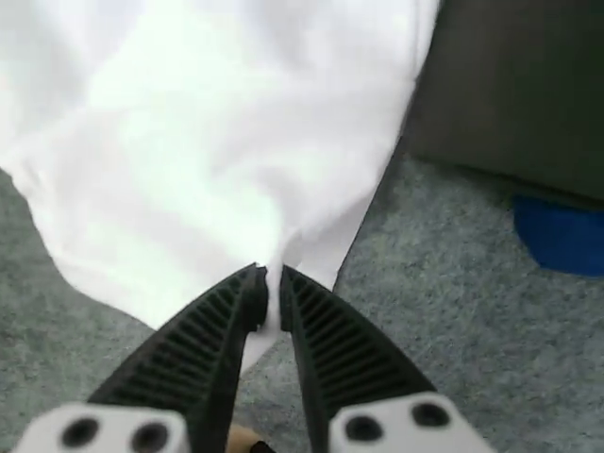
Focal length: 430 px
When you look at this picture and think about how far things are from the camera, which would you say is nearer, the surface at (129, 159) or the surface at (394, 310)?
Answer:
The surface at (129, 159)
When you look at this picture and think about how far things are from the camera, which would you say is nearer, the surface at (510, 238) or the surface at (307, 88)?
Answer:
The surface at (307, 88)
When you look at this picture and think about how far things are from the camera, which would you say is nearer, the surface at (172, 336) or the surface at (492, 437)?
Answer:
The surface at (172, 336)
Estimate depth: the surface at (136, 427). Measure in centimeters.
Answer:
7.1 cm
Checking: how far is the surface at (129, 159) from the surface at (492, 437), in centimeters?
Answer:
21.2 cm
